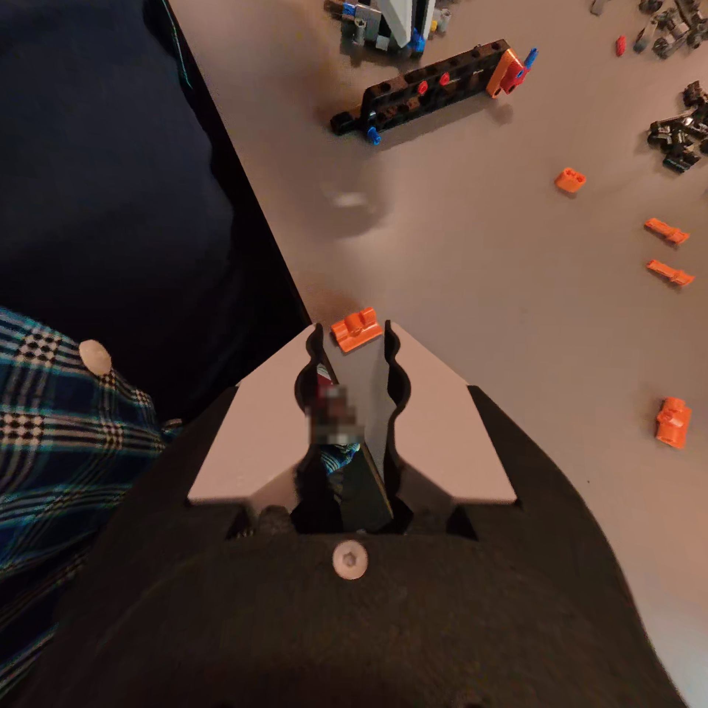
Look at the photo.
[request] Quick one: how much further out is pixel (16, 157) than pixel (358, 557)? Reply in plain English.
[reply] 3.7 centimetres behind.
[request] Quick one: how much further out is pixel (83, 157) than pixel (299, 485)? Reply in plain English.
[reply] 3.2 centimetres behind.
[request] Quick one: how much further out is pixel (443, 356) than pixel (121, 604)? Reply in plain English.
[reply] 11.5 centimetres behind.
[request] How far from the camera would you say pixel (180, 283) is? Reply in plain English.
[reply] It's about 13.7 centimetres away.
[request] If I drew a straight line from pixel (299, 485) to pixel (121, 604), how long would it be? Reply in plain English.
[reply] Roughly 3.5 centimetres.
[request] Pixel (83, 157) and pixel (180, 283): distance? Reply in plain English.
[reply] 5.1 centimetres or so.
